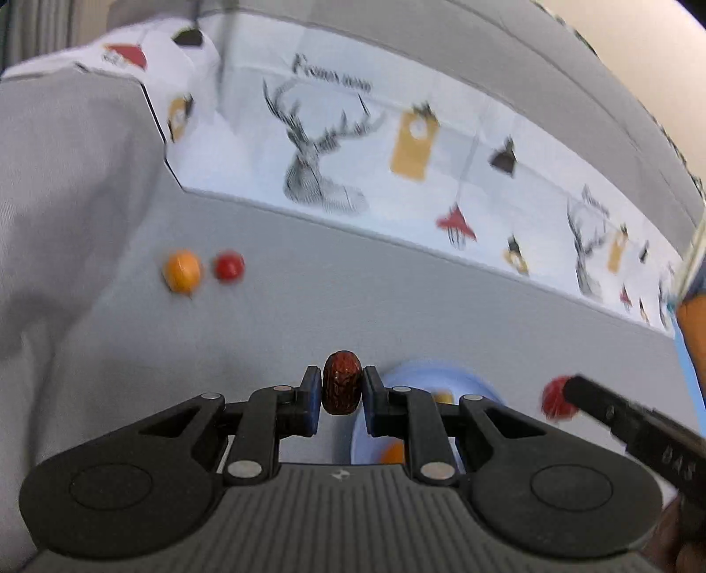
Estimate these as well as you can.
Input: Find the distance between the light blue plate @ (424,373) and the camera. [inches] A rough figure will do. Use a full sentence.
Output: Along the camera's viewing axis, the light blue plate @ (424,373) is 12 in out.
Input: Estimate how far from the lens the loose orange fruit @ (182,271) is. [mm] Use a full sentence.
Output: Measured from the camera, the loose orange fruit @ (182,271) is 272 mm away.
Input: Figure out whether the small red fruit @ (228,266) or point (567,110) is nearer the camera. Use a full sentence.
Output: Comparing how far point (567,110) and the small red fruit @ (228,266) are from the camera, the nearer is the small red fruit @ (228,266).
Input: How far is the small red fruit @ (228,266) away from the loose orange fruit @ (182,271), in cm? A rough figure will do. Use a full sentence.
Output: The 3D distance between the small red fruit @ (228,266) and the loose orange fruit @ (182,271) comes to 5 cm.
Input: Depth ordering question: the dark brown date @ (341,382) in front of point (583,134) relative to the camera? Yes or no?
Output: Yes
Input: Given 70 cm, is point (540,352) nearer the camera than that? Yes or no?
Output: Yes
